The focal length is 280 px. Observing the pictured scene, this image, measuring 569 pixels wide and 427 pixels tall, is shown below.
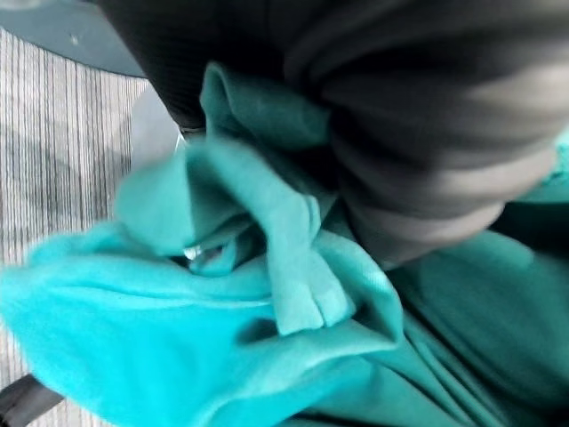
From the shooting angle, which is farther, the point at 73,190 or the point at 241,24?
the point at 73,190

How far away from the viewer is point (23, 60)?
447 millimetres

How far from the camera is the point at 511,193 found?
0.063m

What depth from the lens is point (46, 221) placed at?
471mm

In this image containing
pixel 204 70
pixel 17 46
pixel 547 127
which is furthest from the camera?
pixel 17 46

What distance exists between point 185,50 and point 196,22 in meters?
0.010

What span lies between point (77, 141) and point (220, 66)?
22.87 inches

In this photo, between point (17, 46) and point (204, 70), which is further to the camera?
point (17, 46)

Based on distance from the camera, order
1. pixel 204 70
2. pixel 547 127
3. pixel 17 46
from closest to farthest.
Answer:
pixel 547 127
pixel 204 70
pixel 17 46

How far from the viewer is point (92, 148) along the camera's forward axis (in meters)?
0.520

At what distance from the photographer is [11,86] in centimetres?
43.6

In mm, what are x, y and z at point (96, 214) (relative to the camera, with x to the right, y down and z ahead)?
(-367, -28, 525)

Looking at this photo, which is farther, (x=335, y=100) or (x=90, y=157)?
(x=90, y=157)

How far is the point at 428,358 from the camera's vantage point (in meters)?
0.077

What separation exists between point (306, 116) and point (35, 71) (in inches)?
24.70

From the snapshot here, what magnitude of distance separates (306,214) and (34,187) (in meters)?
0.583

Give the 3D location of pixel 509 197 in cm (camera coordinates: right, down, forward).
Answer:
(5.1, -0.7, 6.5)

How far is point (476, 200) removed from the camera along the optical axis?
63 mm

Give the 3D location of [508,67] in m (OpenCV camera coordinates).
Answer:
(0.035, -0.026, 0.045)

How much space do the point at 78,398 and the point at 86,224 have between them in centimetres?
53.6

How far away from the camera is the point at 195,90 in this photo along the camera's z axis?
0.278 ft

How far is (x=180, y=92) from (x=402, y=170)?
0.071m

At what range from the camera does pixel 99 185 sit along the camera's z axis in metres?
0.528
